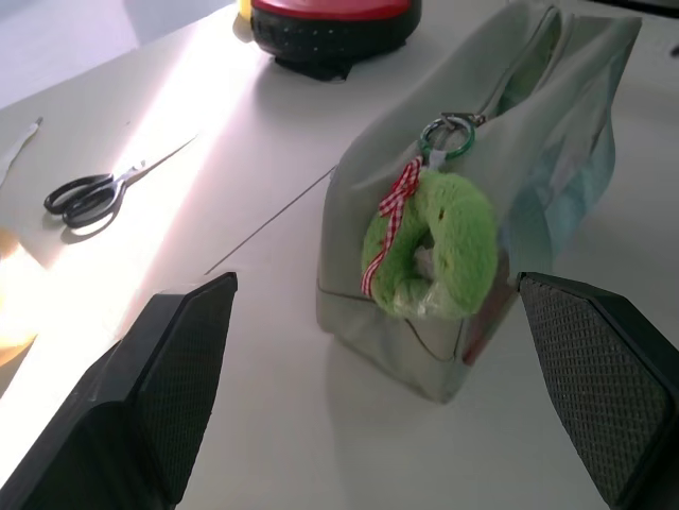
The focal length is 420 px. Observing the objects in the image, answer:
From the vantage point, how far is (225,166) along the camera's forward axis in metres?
0.41

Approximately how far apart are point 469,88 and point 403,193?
79mm

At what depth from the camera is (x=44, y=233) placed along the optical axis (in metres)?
0.36

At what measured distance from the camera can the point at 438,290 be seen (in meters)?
0.14

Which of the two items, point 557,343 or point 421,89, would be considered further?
point 421,89

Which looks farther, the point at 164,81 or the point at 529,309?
the point at 164,81

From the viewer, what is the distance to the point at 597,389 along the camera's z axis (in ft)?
0.24

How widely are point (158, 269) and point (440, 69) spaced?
24.9 cm

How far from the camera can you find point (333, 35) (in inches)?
18.17

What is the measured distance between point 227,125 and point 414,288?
1.210ft

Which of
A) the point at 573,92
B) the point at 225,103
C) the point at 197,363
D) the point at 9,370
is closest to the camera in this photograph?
the point at 197,363

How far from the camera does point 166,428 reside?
2.57 inches

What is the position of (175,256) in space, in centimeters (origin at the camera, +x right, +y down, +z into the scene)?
(-13.1, 0.0, 33.3)

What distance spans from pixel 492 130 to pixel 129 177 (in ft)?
1.17

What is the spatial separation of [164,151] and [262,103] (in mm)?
126

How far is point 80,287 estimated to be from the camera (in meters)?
0.32

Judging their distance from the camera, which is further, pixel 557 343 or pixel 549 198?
pixel 549 198

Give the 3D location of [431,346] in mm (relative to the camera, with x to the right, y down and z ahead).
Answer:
(43, 42, 196)

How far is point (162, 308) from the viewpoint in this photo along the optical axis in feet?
0.24

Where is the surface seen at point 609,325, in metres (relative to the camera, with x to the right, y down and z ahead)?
(0.046, 0.012, 0.070)

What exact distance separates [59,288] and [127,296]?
0.06 m

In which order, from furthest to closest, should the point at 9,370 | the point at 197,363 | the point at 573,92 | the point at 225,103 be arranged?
the point at 225,103 → the point at 9,370 → the point at 573,92 → the point at 197,363

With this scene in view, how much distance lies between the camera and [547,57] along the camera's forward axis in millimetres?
196
